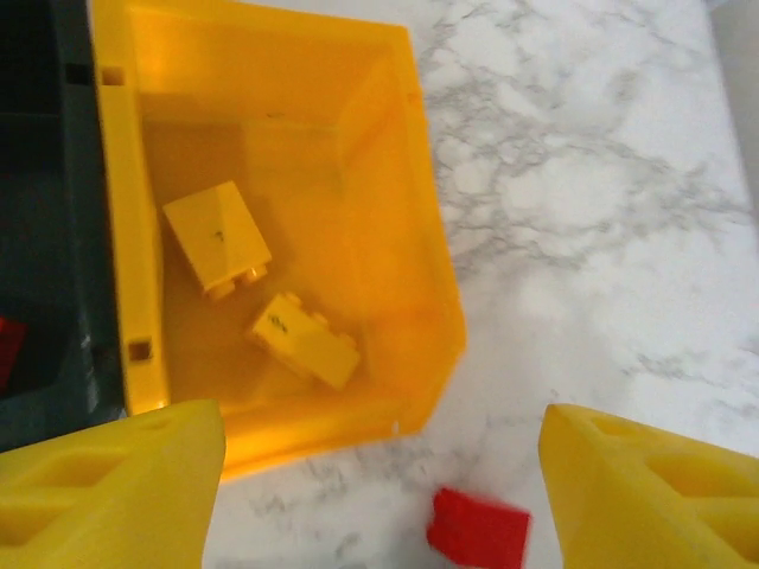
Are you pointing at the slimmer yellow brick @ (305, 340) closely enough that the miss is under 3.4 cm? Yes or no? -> No
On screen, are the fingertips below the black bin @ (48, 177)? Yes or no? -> Yes.
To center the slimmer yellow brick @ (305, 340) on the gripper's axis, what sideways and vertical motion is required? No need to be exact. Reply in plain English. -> Go 3 cm left and 5 cm down.
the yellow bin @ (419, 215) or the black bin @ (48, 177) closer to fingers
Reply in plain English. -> The yellow bin.
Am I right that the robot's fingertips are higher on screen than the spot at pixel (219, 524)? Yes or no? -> Yes.
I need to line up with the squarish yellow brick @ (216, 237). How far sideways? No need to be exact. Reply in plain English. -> 7 cm left, more or less.
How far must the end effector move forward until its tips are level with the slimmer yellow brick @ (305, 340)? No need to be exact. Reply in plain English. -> 10 cm more.
